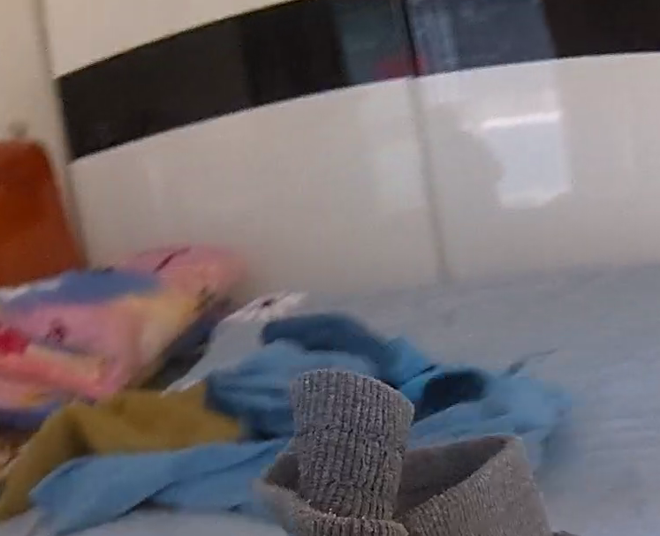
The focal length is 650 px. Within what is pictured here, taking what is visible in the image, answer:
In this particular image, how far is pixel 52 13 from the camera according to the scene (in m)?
1.93

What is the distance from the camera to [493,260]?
1.76 metres

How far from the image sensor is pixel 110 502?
54.0cm

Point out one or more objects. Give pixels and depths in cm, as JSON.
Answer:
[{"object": "olive garment", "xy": [121, 431], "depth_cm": 61.5}, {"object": "white wardrobe", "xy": [447, 64], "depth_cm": 170.4}]

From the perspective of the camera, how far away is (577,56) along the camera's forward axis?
5.339 ft

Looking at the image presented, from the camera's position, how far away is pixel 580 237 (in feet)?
5.58

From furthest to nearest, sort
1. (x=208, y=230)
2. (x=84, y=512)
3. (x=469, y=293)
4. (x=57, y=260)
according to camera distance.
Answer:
(x=208, y=230), (x=57, y=260), (x=469, y=293), (x=84, y=512)

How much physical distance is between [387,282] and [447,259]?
17.6 cm

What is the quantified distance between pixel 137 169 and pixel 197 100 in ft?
0.89

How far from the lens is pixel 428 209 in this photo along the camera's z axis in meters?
1.77

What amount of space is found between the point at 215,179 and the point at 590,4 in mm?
1144

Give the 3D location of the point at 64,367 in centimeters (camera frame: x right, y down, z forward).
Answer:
(-46.8, 16.0, 109.2)

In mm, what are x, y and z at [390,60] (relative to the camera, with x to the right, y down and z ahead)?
(158, -567, 1732)

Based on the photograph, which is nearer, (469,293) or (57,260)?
(469,293)

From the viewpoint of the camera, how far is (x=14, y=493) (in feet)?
1.96

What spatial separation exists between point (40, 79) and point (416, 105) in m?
1.18

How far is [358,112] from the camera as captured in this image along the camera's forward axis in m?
1.77

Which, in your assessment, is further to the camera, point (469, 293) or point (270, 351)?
point (469, 293)
